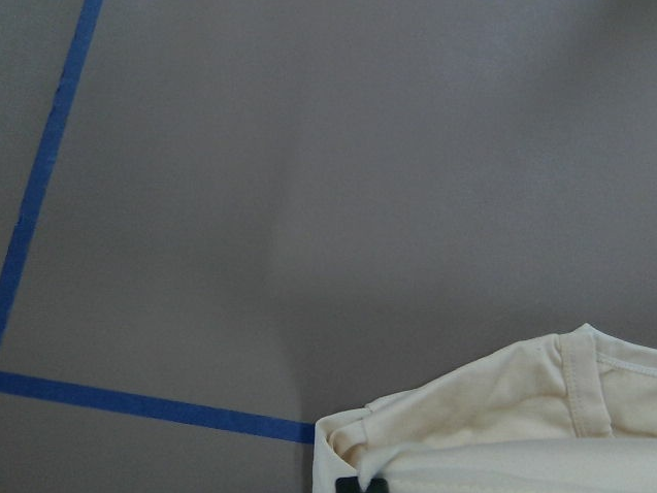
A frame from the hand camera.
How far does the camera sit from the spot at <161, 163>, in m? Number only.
0.263
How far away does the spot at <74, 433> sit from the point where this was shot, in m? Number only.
0.235
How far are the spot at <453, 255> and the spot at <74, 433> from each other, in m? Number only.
0.217
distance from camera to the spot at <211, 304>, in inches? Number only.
10.0
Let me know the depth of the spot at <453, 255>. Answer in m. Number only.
0.272
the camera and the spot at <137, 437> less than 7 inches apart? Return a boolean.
False
